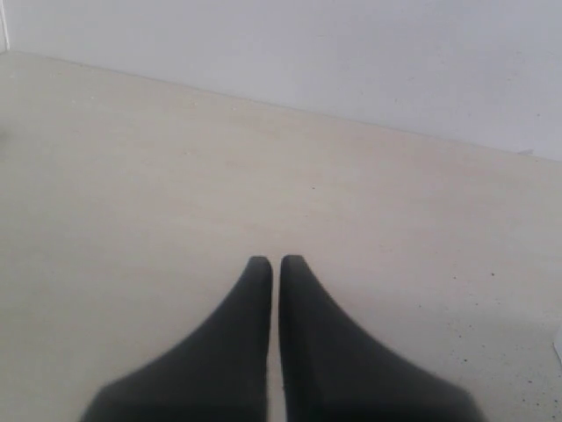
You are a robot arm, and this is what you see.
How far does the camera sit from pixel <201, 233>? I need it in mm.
401 mm
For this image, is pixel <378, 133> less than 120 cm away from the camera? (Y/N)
Y
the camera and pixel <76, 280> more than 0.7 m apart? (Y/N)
N
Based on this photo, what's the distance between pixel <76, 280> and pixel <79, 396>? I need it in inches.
3.8 in
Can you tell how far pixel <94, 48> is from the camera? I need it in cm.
66.4 cm
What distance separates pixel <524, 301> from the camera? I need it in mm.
398 mm
